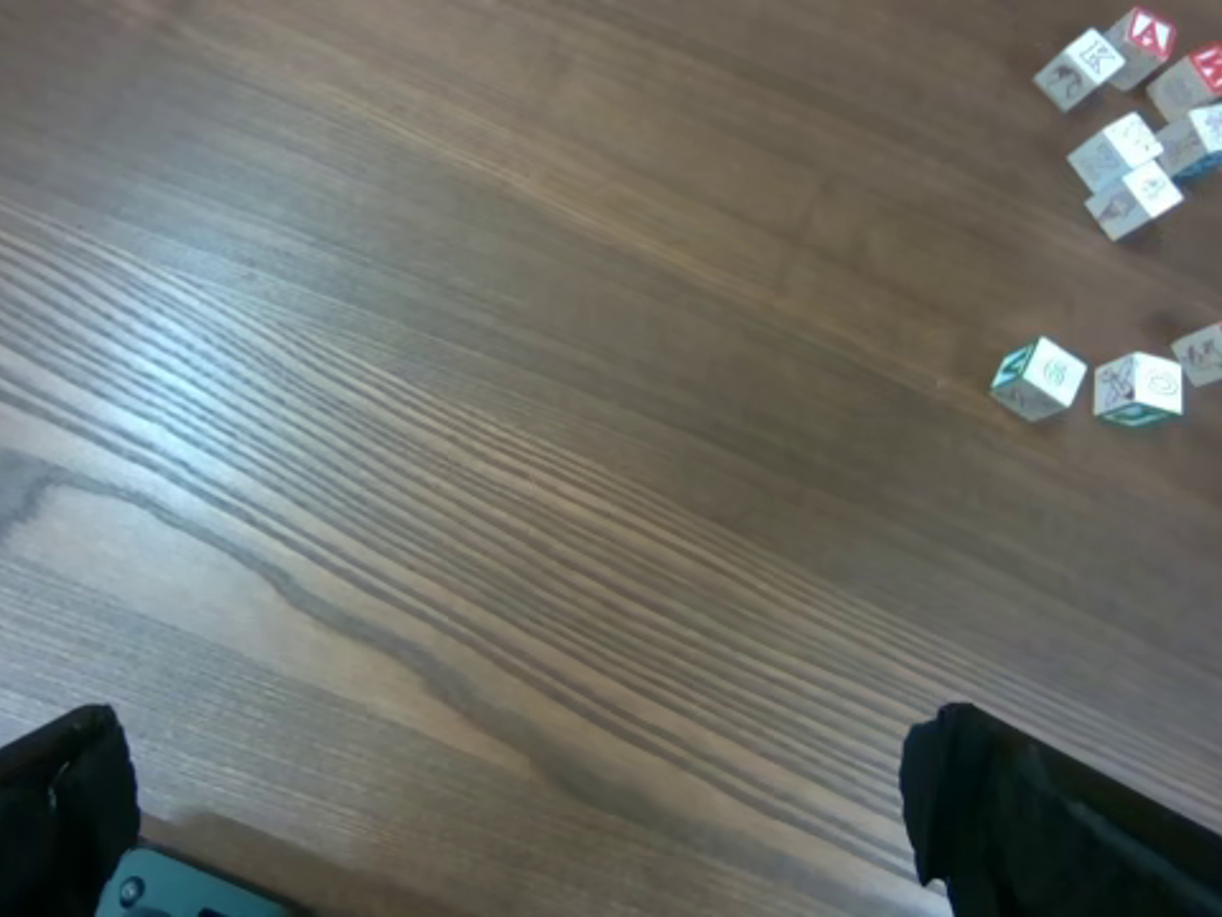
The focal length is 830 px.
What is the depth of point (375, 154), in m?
0.446
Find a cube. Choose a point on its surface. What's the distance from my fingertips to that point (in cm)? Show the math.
Where the fingertips would meet: pixel (523, 752), depth ~ 9.5 cm
Cube: pixel (1034, 380), depth ~ 43.6 cm
Ahead = object depth - fingertip depth = 43.6 - 9.5 = 34.1 cm
Right of the fingertips ~ 26.8 cm
Down from the fingertips ~ -7.6 cm
Distance = sqrt(ahead**2 + right**2 + down**2) = sqrt(34.1**2 + 26.8**2 + (-7.6)**2) = 44.0 cm
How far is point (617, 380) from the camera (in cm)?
43.4
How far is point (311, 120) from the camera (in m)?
0.445
